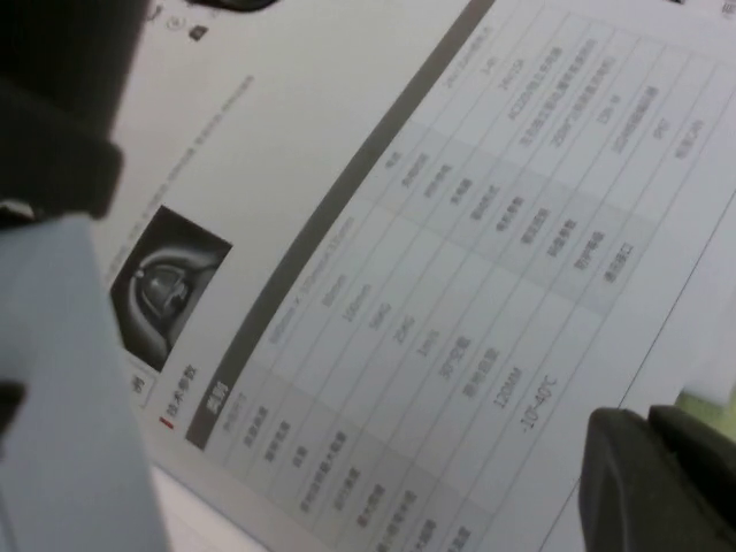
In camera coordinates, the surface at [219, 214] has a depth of 24 cm.
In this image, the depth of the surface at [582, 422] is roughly 18 cm.
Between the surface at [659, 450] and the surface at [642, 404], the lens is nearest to the surface at [659, 450].
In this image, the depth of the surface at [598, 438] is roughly 11 cm.
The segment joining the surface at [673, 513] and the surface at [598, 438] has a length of 3 cm.
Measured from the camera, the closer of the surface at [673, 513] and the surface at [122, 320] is the surface at [673, 513].
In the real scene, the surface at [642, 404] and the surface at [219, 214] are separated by 14 cm, point to point.
